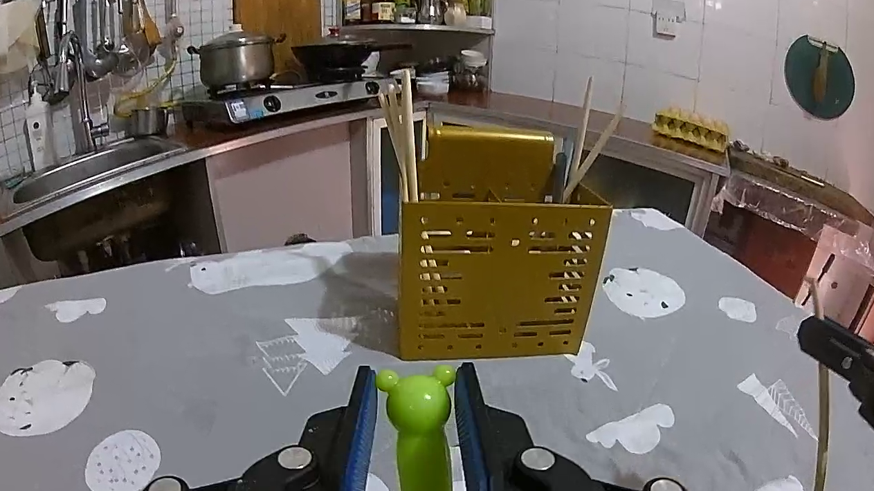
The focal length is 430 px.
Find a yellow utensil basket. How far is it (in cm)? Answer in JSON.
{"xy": [492, 278], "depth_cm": 30.4}
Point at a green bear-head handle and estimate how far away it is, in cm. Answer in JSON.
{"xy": [419, 406], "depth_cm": 10.8}
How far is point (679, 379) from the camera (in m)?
0.308
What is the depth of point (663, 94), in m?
1.463
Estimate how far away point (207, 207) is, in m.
1.046
